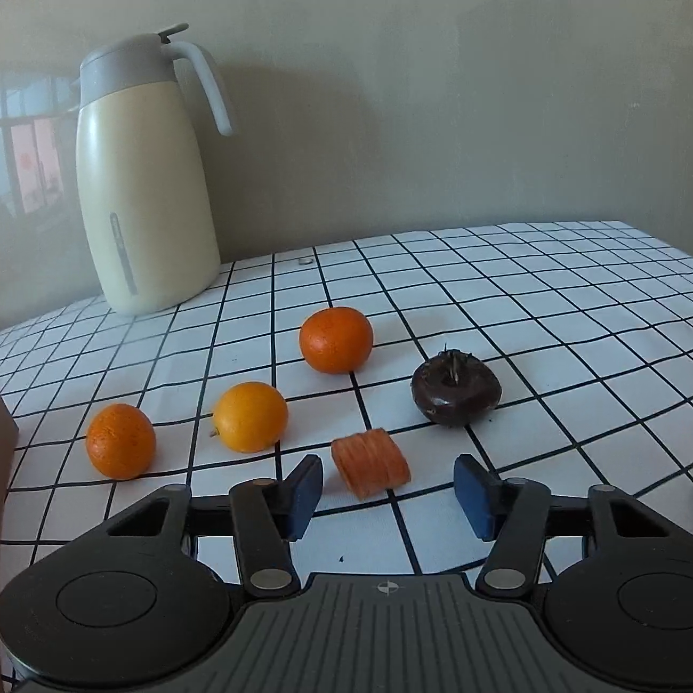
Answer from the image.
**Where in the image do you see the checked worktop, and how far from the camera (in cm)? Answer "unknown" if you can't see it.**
(575, 299), 31.3 centimeters

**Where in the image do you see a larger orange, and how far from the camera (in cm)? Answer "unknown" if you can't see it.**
(337, 339), 22.3 centimeters

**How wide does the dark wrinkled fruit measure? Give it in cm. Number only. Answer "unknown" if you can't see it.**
4.0

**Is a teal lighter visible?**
no

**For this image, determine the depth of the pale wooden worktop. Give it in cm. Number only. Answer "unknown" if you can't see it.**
unknown

